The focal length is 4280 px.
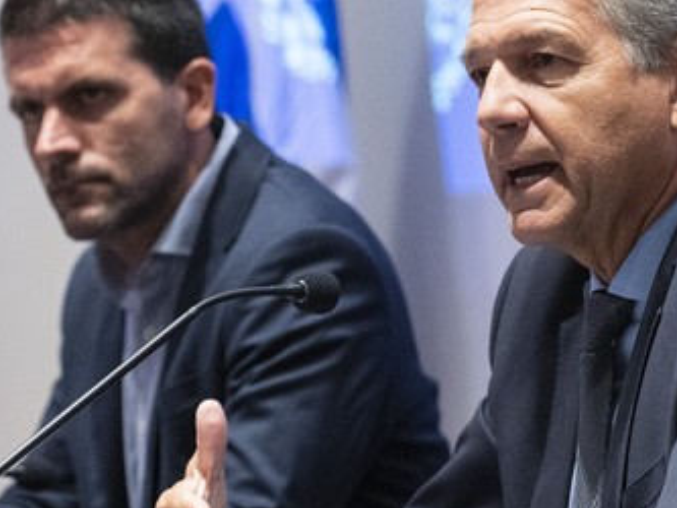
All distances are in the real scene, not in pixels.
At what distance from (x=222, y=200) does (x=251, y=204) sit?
0.06 metres

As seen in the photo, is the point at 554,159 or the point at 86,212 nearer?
the point at 554,159

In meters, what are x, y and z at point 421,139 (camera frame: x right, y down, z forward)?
(0.15, -0.21, 7.78)

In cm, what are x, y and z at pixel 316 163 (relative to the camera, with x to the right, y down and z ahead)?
(-4, -16, 770)

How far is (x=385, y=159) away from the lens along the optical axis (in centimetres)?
798

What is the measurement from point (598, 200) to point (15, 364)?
6.59m

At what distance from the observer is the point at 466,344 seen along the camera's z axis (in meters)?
7.57

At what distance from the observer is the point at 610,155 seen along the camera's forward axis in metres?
4.36

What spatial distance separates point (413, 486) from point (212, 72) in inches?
34.7

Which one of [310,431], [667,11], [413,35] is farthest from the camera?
[413,35]

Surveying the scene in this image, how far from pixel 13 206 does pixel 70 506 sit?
4220 mm

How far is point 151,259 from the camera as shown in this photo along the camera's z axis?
6.34 metres

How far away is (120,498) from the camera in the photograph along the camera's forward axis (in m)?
6.35

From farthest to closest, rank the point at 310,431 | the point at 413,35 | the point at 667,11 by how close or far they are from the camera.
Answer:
the point at 413,35 → the point at 310,431 → the point at 667,11

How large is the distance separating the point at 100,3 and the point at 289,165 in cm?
38

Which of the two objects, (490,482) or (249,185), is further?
(249,185)

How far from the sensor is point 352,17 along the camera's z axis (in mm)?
8133

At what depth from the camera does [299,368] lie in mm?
5793

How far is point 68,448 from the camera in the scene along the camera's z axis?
6.70 m

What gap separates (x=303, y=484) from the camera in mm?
5649

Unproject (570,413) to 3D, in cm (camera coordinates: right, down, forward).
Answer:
(24, 17, 445)

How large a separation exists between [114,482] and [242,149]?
0.55m

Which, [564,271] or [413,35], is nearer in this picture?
[564,271]
